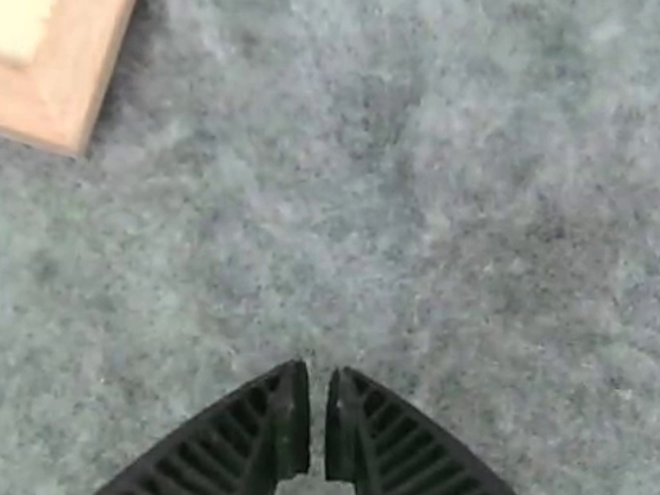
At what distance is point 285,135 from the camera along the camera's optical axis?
0.452ft

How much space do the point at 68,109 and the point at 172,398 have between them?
53 mm

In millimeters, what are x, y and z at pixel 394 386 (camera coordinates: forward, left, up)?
(141, -13, -27)

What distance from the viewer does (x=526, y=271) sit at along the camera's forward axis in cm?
14.8

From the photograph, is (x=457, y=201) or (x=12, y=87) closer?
(x=12, y=87)

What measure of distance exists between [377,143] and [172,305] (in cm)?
5.0

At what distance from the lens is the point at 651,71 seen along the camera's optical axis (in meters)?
0.16

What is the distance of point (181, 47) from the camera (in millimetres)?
134

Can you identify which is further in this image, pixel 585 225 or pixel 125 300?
pixel 585 225

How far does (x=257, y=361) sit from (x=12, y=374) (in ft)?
0.14

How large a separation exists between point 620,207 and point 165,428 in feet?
0.34

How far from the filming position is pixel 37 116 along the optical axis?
4.83 inches

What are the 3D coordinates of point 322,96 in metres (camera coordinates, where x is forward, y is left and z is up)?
(0.139, 0.001, 0.029)

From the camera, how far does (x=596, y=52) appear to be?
15.3 centimetres

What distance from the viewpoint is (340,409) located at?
0.378 ft

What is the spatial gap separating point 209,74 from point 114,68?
0.02 metres

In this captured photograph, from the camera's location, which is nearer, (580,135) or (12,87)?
(12,87)

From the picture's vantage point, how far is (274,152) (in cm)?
13.7

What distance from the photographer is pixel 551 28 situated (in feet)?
0.49

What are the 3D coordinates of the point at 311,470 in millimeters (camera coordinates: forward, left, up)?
(135, 3, -41)
